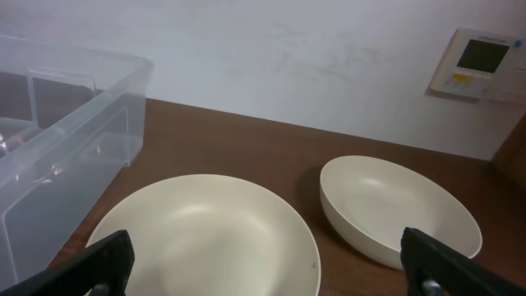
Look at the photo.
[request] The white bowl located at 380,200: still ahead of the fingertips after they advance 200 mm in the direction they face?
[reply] Yep.
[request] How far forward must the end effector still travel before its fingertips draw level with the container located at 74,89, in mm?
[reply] 336 mm.
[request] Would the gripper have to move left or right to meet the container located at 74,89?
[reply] Left.
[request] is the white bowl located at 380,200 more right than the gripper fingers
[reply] Yep.
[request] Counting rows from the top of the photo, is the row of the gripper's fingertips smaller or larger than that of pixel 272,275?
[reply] Smaller.
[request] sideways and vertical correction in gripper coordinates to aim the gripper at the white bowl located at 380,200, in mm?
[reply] 190 mm right, then 182 mm down.
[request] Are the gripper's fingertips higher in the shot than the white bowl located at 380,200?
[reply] Nope.
